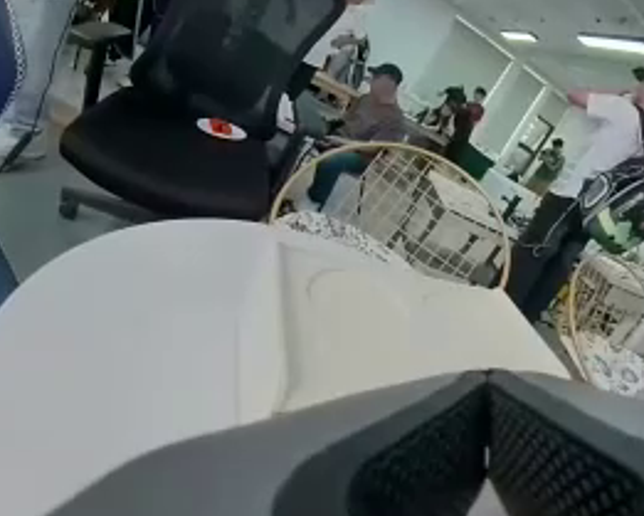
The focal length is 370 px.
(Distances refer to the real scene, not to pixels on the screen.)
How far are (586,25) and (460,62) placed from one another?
6.046ft

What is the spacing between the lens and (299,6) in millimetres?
1036

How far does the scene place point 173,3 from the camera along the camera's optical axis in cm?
98.9

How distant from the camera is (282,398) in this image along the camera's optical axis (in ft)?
0.634

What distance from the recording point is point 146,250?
0.361 meters

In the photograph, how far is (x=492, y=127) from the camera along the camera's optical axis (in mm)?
4589

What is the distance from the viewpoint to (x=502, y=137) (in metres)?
4.633

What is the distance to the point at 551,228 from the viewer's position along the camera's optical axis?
137.8cm

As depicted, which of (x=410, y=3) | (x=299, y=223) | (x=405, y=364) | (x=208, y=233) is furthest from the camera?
(x=410, y=3)

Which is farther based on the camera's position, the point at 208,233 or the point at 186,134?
the point at 186,134

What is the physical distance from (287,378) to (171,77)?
3.805ft

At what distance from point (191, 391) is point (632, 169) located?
154.1 cm

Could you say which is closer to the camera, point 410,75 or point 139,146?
point 139,146

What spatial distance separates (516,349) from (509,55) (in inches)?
210.31

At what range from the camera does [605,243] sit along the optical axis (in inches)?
46.21

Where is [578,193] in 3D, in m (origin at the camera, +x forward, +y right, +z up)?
(1.264, 1.034, 0.246)

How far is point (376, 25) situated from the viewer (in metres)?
4.686

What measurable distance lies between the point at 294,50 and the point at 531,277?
135.4 cm

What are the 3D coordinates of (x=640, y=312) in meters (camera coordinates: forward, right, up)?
(2.015, 2.183, -0.500)

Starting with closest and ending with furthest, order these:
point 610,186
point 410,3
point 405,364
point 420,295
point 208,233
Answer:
point 405,364 → point 420,295 → point 208,233 → point 610,186 → point 410,3

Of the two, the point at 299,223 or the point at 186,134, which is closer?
the point at 299,223

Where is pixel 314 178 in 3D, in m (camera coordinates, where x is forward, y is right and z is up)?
(2.560, -0.063, 0.521)

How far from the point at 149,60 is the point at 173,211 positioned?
0.545 m
